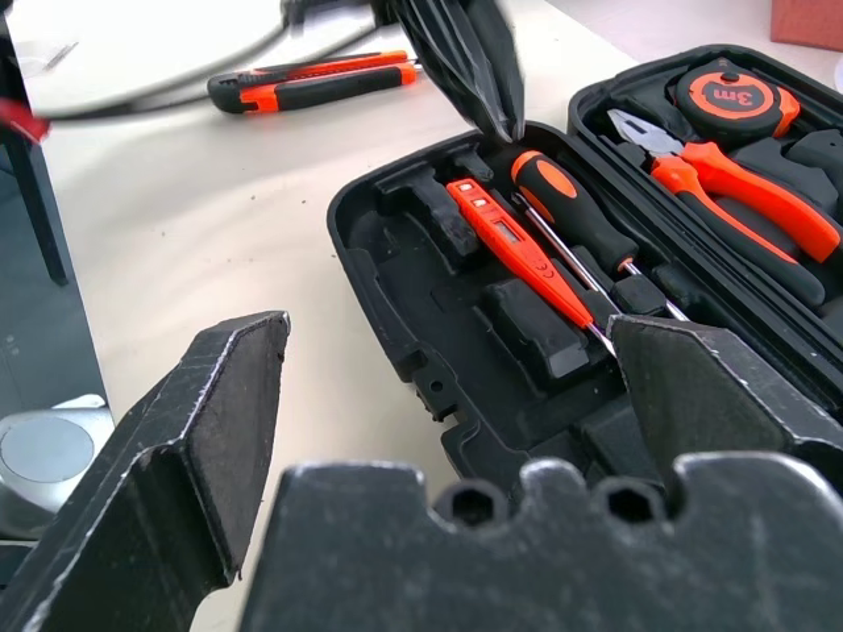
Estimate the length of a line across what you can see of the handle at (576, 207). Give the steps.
Physical span ≈ 2.2 cm
Opposite edges: (557, 227), (589, 195)
Span in pixels = sqrt((589 - 557)^2 + (227 - 195)^2) = 45 px
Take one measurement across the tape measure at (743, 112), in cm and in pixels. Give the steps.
Physical span ≈ 6.5 cm
Opposite edges: (679, 79), (783, 133)
Span in pixels = sqrt((783 - 679)^2 + (133 - 79)^2) = 117 px
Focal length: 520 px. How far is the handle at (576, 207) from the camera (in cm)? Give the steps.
Distance = focal length * physical span / span in pixels = 520 * 2.2 / 45 = 25.4 cm
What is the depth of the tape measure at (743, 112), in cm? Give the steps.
Distance = focal length * physical span / span in pixels = 520 * 6.5 / 117 = 28.9 cm
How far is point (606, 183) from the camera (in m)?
0.262
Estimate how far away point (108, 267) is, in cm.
27.6
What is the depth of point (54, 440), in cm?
35.9
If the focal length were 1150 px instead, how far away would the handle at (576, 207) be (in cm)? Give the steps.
Distance = focal length * physical span / span in pixels = 1150 * 2.2 / 45 = 56.2 cm
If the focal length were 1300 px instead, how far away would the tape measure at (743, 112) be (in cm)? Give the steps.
Distance = focal length * physical span / span in pixels = 1300 * 6.5 / 117 = 72.2 cm
